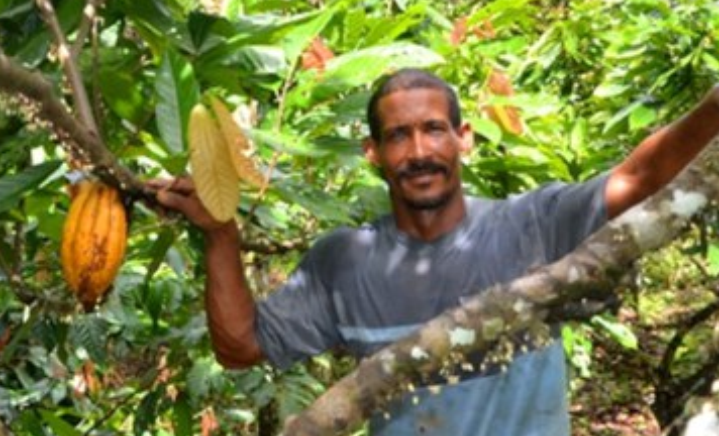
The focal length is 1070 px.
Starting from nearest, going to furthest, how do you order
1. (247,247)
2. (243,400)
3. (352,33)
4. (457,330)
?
(457,330) < (247,247) < (352,33) < (243,400)

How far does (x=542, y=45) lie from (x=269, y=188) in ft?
7.10

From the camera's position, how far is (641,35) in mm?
3000

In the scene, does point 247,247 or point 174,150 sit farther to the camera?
point 247,247

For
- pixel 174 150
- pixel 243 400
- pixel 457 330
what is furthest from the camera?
pixel 243 400

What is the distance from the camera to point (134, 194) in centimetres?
138

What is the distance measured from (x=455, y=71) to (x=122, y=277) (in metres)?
0.87

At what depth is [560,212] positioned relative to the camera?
177 centimetres

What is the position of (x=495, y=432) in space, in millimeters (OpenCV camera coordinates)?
(220, 348, 1769)

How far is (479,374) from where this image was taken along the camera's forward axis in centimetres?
171

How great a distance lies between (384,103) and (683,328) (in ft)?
2.28

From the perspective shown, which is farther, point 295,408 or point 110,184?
point 295,408

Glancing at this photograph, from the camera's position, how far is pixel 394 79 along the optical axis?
1.77m

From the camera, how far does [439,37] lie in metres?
2.43

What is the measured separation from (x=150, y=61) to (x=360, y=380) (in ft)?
2.37

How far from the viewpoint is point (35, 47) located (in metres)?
1.48

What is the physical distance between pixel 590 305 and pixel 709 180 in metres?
0.20

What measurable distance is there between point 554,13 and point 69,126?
3461 millimetres

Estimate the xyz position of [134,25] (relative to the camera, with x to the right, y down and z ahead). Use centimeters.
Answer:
(-35, -30, 161)

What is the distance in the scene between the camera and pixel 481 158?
2.32 metres

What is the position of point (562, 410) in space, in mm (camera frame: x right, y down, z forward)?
(342, 326, 1851)

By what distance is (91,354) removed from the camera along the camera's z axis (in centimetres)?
217

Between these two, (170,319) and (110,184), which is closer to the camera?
(110,184)
